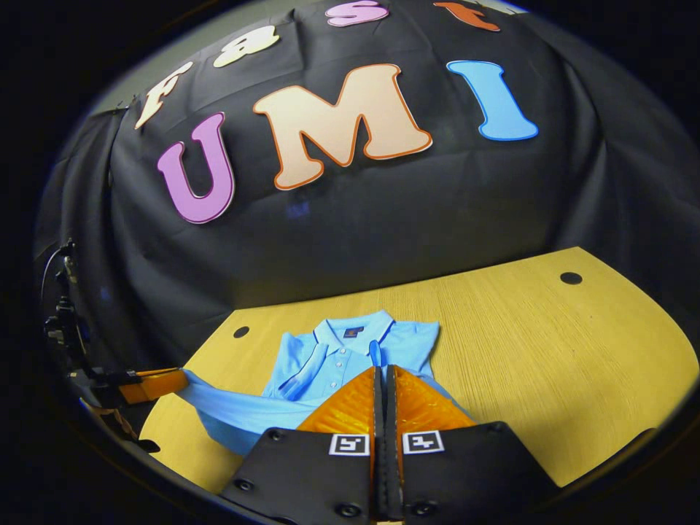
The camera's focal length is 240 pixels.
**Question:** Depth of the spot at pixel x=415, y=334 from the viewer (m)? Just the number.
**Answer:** 0.365

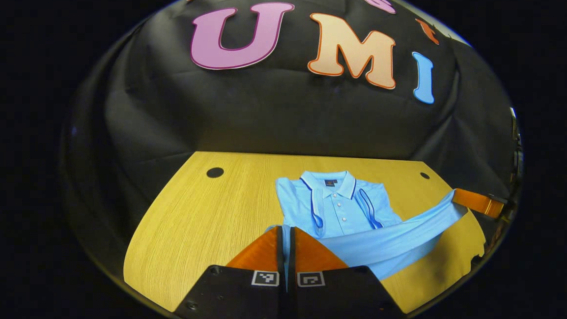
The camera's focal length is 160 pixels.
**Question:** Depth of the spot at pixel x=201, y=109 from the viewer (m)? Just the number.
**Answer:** 0.412

